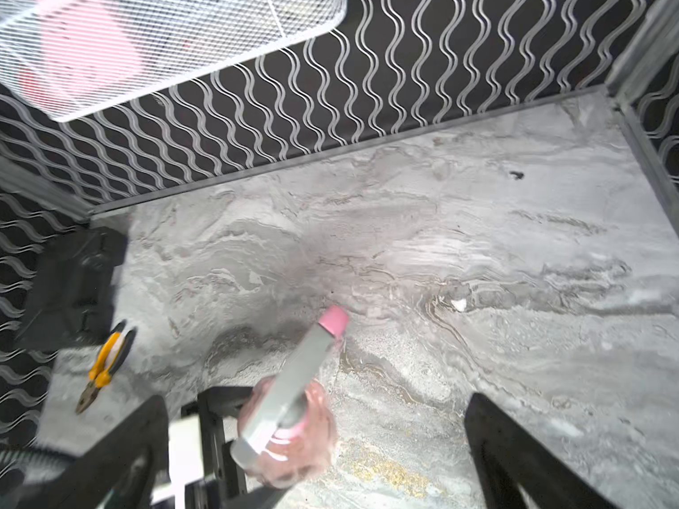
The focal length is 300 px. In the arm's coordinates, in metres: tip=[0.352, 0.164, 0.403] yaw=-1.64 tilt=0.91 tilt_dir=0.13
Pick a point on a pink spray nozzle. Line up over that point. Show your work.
Pink spray nozzle: pixel (334, 319)
Spot straight below the gripper: (388, 393)
Offset right in the image ~ -0.012 m
Offset up in the image ~ 0.042 m
Image right, in the arm's axes = (cos(yaw), sin(yaw)) = (cos(-1.64), sin(-1.64)) = (-0.069, -0.998)
Image up, in the arm's axes = (-sin(yaw), cos(yaw)) = (0.998, -0.069)
Move = offset right * image right + offset up * image up = -0.012 * (-0.069, -0.998) + 0.042 * (0.998, -0.069) = (0.043, 0.009) m
New position = tip + move = (0.352, 0.164) + (0.043, 0.009) = (0.395, 0.173) m
Length of the move = sqrt(0.043**2 + 0.009**2) = 0.044 m
Lined up before the move (within 0.02 m)? 0.044 >= 0.02, so no
